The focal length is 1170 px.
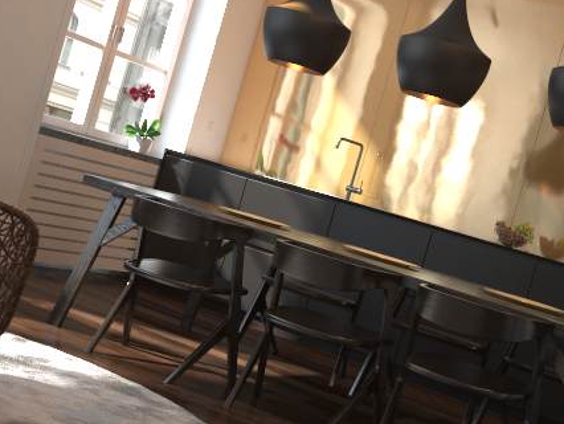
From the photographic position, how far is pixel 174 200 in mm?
5034

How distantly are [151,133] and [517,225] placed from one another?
2370mm

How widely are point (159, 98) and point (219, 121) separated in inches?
18.7

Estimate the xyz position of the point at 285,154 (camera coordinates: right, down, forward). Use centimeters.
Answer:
(2, -39, 789)

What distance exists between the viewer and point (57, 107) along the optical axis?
5079 centimetres

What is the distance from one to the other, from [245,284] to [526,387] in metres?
3.04

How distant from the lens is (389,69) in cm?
760

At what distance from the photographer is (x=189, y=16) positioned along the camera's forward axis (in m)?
7.80

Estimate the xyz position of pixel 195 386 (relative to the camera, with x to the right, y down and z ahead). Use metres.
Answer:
(-0.35, 0.70, 4.71)

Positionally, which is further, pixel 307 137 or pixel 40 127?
pixel 307 137

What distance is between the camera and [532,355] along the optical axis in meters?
6.25

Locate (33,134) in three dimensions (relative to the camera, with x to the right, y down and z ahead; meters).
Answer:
(-1.36, -0.42, 6.42)

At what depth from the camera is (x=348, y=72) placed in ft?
25.4

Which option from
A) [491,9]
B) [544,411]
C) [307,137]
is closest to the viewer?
[544,411]

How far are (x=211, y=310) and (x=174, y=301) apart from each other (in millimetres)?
240

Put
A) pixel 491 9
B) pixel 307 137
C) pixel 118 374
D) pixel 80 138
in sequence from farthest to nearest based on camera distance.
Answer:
pixel 307 137
pixel 491 9
pixel 80 138
pixel 118 374

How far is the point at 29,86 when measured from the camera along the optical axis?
20.7 feet

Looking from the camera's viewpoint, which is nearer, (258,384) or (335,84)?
(258,384)

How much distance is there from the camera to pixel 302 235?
5.32 meters

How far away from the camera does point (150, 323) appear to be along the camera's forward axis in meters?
6.00

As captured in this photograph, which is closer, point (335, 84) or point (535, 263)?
point (535, 263)

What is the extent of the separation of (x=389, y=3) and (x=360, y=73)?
49 centimetres

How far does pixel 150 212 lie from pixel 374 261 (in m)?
0.92
